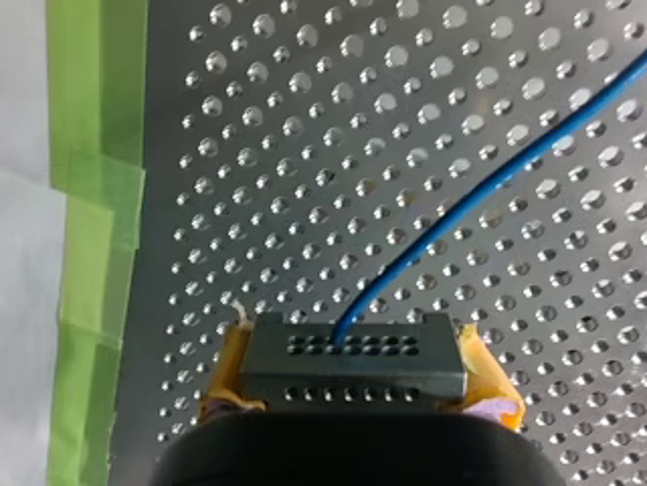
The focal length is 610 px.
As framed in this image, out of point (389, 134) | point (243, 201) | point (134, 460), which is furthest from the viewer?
point (134, 460)

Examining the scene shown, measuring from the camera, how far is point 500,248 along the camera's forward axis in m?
0.289

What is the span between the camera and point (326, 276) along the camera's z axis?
0.315 metres

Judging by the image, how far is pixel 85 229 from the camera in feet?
1.093

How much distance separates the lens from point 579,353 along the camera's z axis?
30.2cm

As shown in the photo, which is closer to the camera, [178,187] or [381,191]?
[381,191]

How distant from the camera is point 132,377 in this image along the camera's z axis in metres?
0.368

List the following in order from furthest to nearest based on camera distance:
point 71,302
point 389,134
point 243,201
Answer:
1. point 71,302
2. point 243,201
3. point 389,134

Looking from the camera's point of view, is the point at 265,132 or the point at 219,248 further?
the point at 219,248

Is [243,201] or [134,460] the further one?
[134,460]

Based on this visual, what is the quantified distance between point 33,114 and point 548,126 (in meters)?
0.248

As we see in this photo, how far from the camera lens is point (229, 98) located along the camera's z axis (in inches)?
11.31

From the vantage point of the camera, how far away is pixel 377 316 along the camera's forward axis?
31.7 centimetres

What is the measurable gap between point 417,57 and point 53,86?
177 mm

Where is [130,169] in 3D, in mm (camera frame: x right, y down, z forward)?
(-97, -37, 313)

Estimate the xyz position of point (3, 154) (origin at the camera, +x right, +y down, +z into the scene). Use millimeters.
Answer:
(-168, -46, 328)

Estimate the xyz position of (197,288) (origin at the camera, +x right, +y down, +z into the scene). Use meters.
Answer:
(-0.069, 0.025, 0.336)

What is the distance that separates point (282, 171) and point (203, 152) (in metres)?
0.040

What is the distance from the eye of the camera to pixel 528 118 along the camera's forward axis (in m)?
0.262

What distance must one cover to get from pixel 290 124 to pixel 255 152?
0.022m

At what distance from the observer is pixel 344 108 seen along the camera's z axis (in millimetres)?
278

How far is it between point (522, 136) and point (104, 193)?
0.688 feet
